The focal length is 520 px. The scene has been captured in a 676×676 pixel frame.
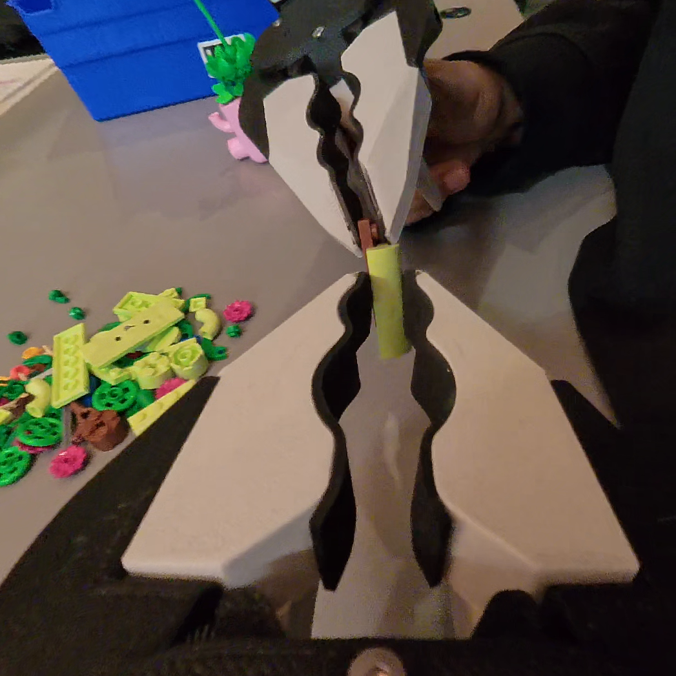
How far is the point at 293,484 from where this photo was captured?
0.076 metres

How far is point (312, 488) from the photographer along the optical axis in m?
0.075

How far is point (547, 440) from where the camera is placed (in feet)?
0.261

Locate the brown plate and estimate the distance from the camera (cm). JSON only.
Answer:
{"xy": [368, 234], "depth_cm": 14.9}

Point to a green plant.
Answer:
(229, 82)

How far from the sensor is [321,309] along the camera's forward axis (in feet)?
0.377

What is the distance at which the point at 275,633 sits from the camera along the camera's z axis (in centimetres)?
5.9

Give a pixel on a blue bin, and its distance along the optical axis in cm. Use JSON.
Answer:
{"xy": [142, 29], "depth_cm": 44.0}

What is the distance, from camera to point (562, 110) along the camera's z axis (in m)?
0.306

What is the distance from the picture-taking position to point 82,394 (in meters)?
0.251

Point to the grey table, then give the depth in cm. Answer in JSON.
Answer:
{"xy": [168, 190], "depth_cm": 39.0}

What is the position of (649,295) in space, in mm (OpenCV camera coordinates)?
(126, -17, 197)

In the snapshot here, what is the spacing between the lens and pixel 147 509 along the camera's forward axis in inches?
2.92

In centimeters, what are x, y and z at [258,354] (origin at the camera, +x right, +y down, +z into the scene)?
(-1.5, 0.3, 10.3)
